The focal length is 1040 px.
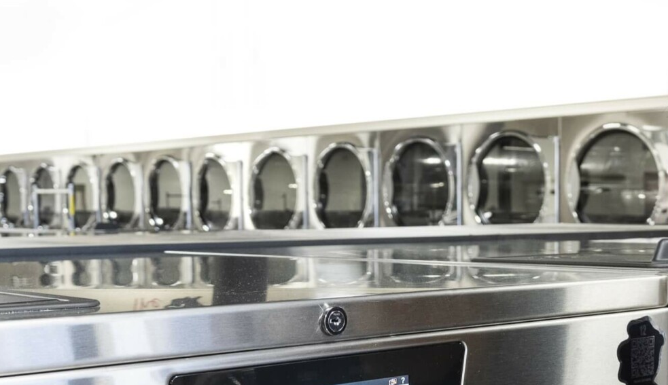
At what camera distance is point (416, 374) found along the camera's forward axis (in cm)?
80

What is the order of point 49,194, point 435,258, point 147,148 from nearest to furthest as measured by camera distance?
1. point 435,258
2. point 147,148
3. point 49,194

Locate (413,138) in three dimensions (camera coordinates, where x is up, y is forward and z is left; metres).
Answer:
(0.28, 5.48, -0.42)

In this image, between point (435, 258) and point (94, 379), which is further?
point (435, 258)

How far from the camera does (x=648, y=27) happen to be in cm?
458

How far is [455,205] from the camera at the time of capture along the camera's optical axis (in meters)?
5.23

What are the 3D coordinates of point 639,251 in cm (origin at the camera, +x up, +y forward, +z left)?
(-9, 159, -48)

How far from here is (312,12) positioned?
6.02 m

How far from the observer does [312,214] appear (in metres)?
6.14

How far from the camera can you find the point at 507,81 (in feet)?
17.2

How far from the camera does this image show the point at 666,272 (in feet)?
3.45

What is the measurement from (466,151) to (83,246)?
11.6 feet

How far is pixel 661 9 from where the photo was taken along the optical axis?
4512mm

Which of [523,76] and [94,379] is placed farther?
[523,76]

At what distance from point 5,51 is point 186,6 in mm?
3122

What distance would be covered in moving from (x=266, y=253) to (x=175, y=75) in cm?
587

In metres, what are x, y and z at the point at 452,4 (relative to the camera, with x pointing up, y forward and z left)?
(0.94, 5.29, -0.60)

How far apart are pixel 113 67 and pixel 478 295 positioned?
23.5 feet

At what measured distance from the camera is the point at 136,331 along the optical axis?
2.15 ft

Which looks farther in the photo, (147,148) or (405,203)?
(147,148)

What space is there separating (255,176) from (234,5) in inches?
42.0

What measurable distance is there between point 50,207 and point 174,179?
2207mm

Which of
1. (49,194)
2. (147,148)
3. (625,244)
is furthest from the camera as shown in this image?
(49,194)
